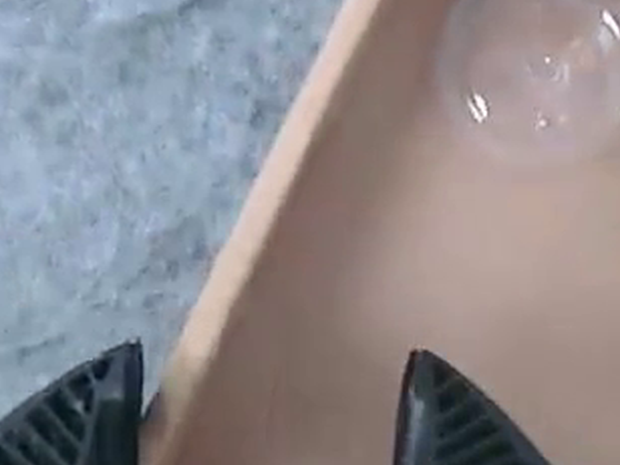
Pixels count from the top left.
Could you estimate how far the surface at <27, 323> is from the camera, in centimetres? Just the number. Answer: 17.3
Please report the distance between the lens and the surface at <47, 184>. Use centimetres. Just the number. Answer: 17.9
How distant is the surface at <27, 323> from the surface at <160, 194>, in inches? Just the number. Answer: 1.4
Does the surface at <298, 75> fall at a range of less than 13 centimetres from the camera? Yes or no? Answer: No.
